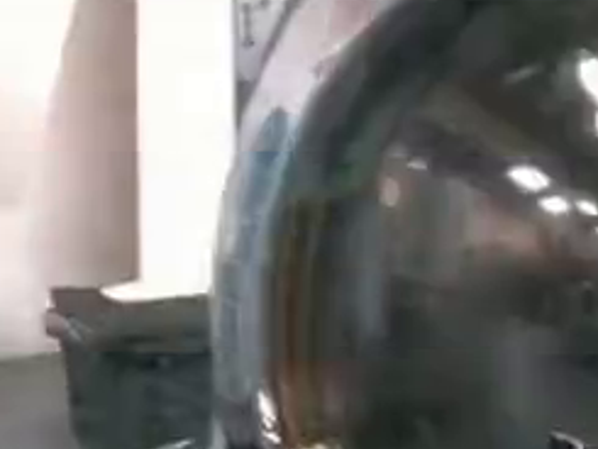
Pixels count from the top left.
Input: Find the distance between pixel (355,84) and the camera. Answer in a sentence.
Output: The picture puts pixel (355,84) at a depth of 502 mm.
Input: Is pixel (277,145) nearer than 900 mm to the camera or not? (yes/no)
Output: yes
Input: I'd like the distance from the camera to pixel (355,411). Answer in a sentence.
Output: From the look of it, pixel (355,411) is 552 mm from the camera.
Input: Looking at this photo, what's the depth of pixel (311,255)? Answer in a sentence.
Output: Pixel (311,255) appears at a camera distance of 550 mm.
